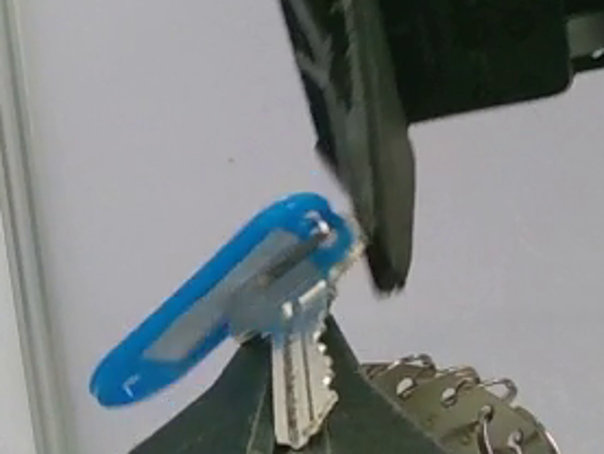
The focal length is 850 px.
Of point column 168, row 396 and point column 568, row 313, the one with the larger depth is point column 168, row 396.
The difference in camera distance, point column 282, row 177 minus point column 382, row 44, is 624 millimetres.
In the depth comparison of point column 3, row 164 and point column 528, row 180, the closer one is point column 528, row 180.
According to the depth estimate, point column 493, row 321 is 745 millimetres from the camera.
